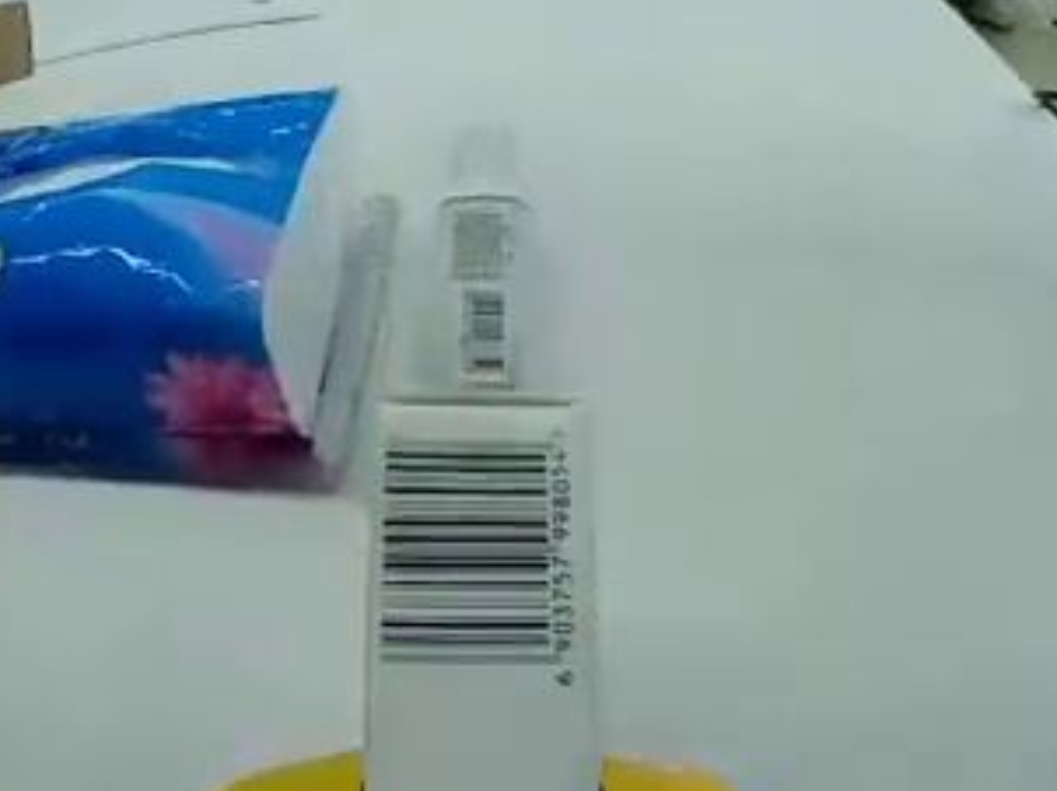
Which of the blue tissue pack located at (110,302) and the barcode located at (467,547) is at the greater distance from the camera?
The blue tissue pack

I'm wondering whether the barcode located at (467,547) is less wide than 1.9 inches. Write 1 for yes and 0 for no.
1

